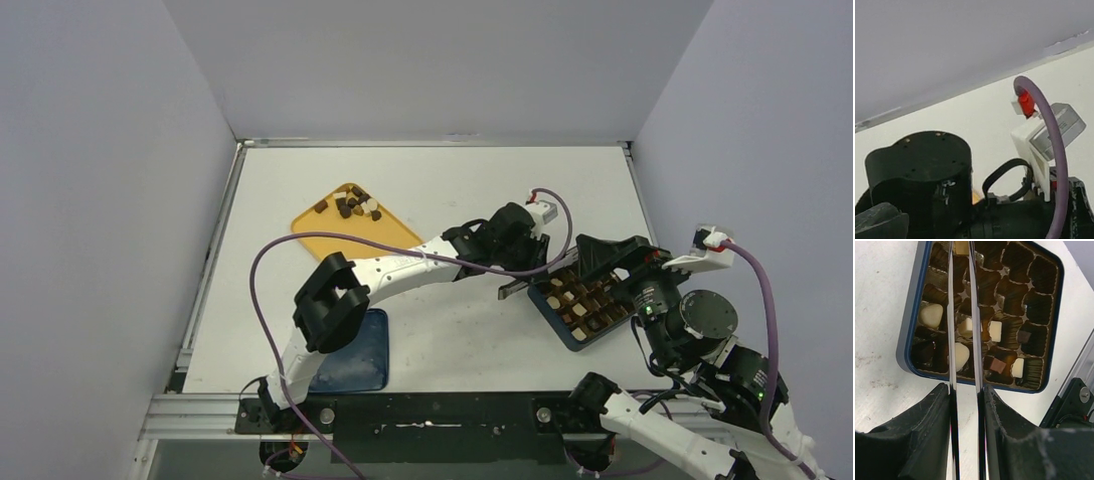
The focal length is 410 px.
Less than 70 centimeters between the lens and the surface at (876, 48)?
No

How far apart are the surface at (969, 214) and the surface at (1093, 17) in real space, point to point?
60.5 centimeters

How far away from the viewer does the surface at (1003, 137) sit?
76.6 centimeters

At what distance from the camera does the surface at (1032, 127) appear?
30.8 centimeters

